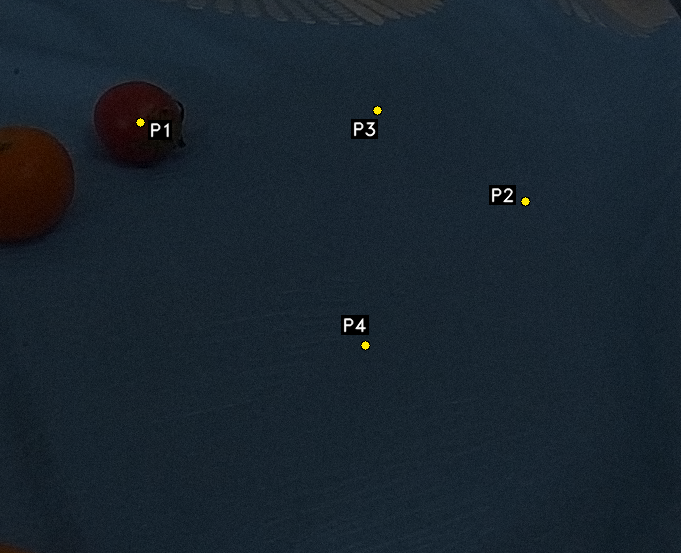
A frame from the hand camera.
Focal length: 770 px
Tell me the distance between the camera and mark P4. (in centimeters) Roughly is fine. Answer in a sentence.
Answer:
The scene depth at mark P4 is 22 centimetres.
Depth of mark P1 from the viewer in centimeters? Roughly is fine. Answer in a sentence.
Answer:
The distance from the camera to mark P1 is 26 centimetres.
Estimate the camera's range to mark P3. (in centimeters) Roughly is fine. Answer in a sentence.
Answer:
The z-distance from the camera to mark P3 is 34 centimetres.
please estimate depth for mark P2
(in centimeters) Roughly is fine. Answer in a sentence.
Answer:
The z-distance from the camera to mark P2 is 31 centimetres.
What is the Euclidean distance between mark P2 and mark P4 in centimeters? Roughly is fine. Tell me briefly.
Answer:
Straight-line distance, mark P2 to mark P4: 13 centimetres.
